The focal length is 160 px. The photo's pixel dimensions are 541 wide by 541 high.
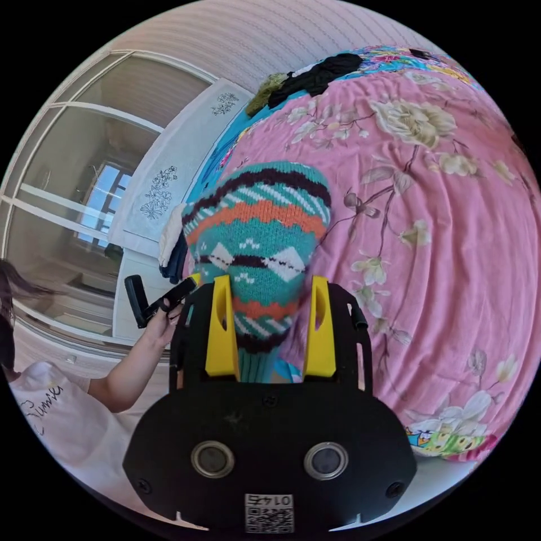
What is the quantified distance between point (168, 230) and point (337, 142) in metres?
0.762

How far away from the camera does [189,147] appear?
0.926m

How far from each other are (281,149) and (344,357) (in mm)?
492

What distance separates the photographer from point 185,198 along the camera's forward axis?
3.356 feet

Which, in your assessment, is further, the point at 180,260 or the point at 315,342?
the point at 180,260

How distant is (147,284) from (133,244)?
37.7 cm

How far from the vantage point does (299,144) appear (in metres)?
0.314

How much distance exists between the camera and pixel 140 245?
3.013 feet

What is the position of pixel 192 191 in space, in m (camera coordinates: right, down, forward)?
(-0.614, -0.659, 1.028)

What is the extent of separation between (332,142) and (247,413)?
40.6cm

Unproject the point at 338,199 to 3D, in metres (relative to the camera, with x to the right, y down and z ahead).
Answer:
(0.097, -0.113, 0.204)

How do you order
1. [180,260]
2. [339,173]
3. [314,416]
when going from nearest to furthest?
[314,416], [339,173], [180,260]

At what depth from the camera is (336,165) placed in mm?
229

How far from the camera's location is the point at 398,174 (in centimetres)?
14.6

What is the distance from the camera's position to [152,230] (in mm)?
941

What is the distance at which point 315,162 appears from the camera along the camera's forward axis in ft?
0.869

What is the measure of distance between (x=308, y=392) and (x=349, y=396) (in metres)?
0.016

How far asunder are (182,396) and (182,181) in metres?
1.383

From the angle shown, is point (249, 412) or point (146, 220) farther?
point (146, 220)

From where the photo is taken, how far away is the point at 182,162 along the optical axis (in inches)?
36.82

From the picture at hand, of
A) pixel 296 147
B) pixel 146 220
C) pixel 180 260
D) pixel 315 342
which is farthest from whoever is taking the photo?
pixel 146 220

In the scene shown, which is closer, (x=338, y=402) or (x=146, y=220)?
(x=338, y=402)

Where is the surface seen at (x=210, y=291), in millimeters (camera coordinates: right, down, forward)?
(-39, 9, 96)
